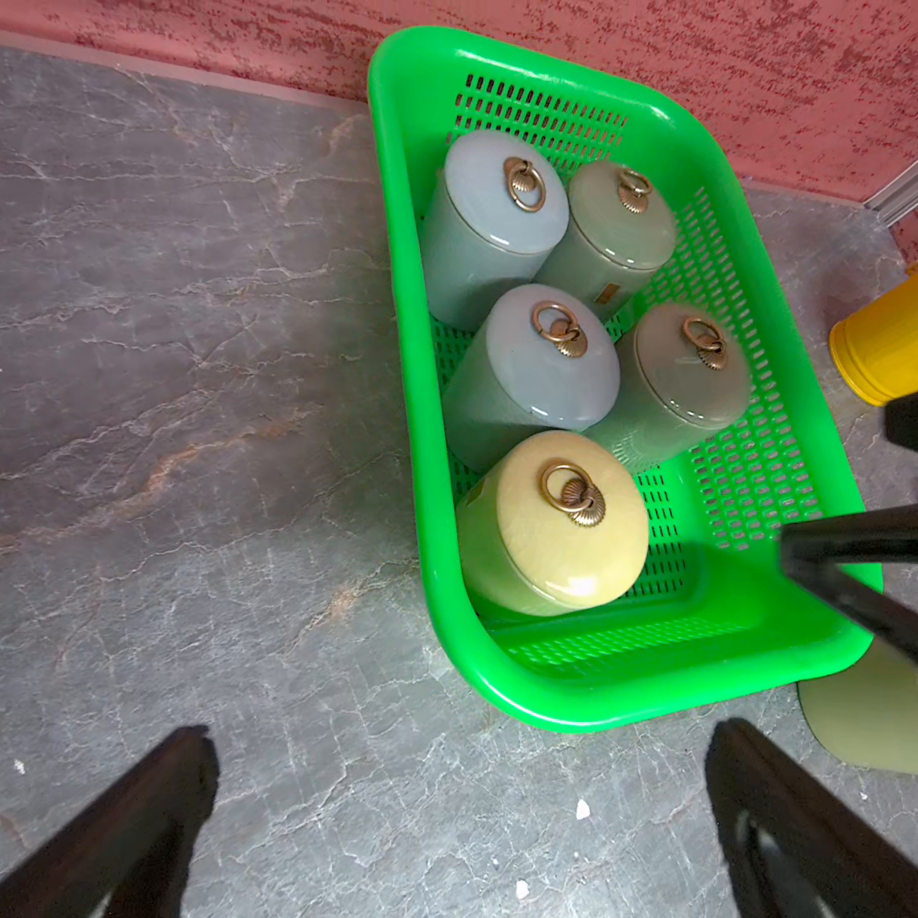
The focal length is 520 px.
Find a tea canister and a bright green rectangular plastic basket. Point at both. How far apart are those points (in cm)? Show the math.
Tea canister: at (535, 377), depth: about 25.5 cm
Bright green rectangular plastic basket: at (632, 677), depth: about 21.8 cm
Difference in the image plane: about 12.9 cm
Depth difference = 25.5 - 21.8 = 3.7 cm
Distance = sqrt(difference in the image plane^2 + depth difference^2) = sqrt(12.9^2 + 3.7^2) = 13.4 cm
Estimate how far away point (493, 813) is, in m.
0.268
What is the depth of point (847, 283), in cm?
57.2
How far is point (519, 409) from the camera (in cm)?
25.7
